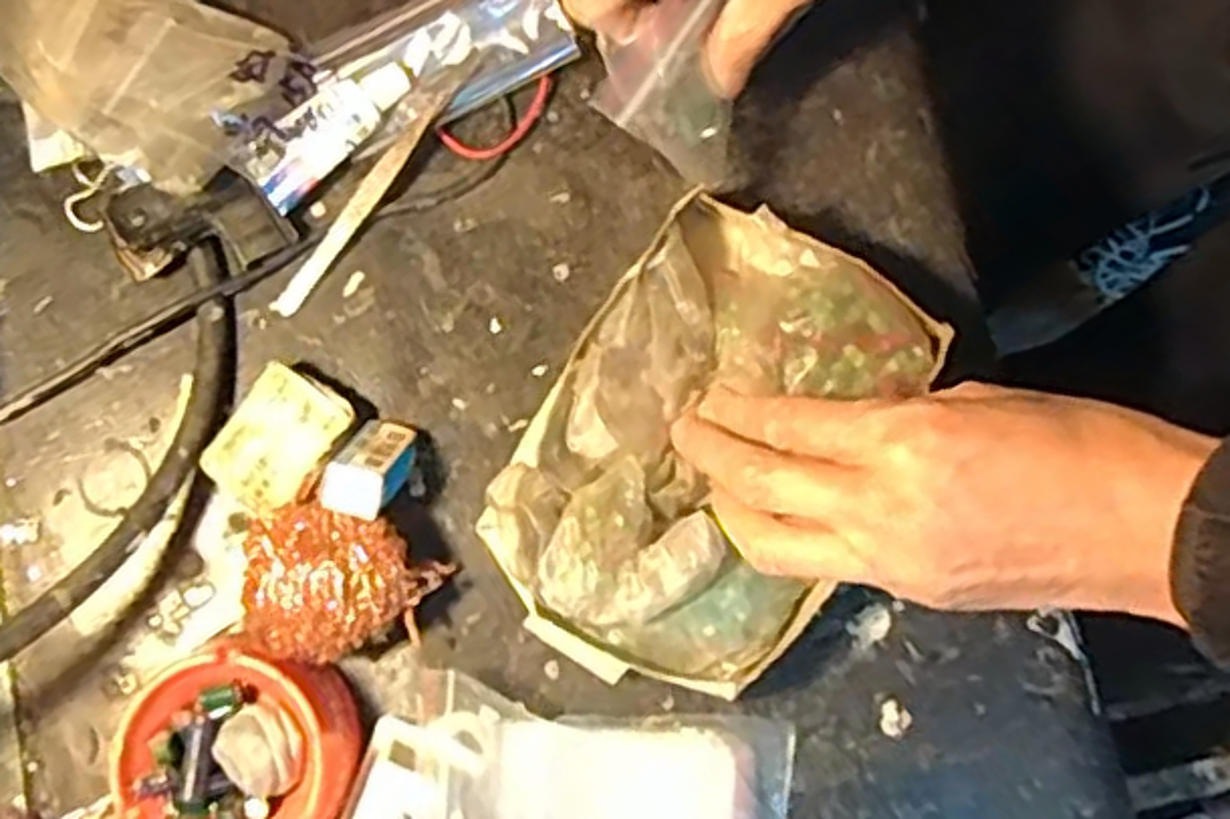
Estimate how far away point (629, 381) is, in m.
0.43
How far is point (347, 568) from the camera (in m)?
0.42
